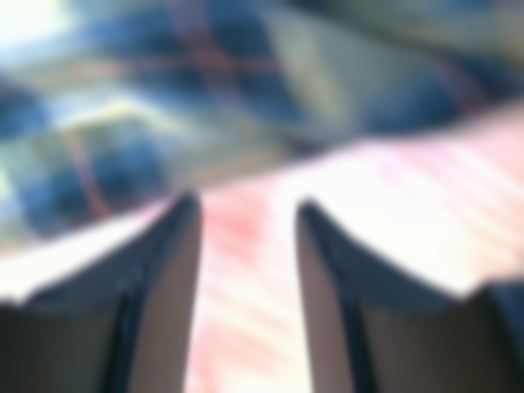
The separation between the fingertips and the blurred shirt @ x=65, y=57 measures 10.8cm.
